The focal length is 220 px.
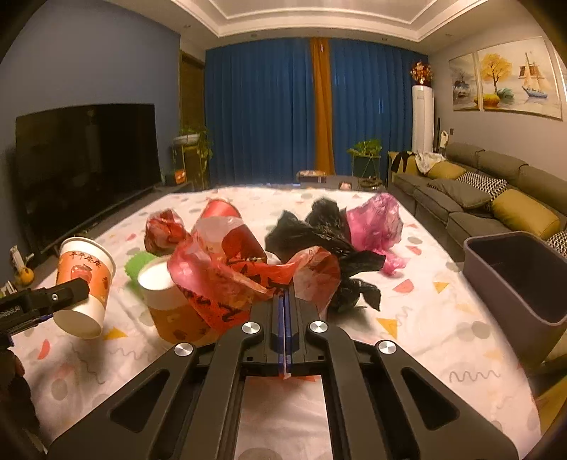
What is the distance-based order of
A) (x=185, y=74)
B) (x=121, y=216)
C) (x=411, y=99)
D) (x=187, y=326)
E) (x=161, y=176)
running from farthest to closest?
(x=411, y=99), (x=185, y=74), (x=161, y=176), (x=121, y=216), (x=187, y=326)

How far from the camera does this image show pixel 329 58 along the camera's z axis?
240.0 centimetres

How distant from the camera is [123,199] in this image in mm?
1410

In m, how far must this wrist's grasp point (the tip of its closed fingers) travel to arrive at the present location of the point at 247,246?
0.037

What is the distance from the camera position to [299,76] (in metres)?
2.581

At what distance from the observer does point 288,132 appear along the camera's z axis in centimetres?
296.2

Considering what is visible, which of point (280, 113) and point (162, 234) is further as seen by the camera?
point (280, 113)

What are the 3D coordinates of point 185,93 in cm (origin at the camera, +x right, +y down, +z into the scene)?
(-130.6, -187.9, 233.7)

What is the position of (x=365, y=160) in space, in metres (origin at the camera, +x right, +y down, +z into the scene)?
(0.512, -0.442, 1.234)

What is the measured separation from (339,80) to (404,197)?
1.950 m

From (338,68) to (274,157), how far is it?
67.62 inches

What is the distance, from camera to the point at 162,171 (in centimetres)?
202.4

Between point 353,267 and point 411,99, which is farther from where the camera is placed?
point 411,99

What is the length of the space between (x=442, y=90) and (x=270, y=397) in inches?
144.42

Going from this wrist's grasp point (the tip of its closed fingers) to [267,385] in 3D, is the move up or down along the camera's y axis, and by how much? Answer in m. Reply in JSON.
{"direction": "down", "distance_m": 0.090}

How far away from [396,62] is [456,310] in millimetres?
3685

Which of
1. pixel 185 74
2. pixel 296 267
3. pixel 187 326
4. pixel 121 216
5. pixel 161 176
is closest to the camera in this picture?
pixel 296 267

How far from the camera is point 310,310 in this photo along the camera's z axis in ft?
0.305

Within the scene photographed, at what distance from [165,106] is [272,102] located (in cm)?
154.6

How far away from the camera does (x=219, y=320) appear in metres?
0.117

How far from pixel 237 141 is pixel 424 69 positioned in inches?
122.46

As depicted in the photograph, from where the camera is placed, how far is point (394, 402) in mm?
42

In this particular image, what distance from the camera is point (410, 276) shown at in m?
0.265

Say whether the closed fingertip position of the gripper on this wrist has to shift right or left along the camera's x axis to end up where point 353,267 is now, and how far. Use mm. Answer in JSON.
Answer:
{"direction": "right", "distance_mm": 56}

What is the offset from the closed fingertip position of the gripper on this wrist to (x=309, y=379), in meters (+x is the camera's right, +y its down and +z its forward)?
(0.022, 0.086, 0.022)

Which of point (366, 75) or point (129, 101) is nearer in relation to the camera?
point (129, 101)

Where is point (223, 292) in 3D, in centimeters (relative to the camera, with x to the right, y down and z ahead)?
(-3.2, 3.4, 11.5)
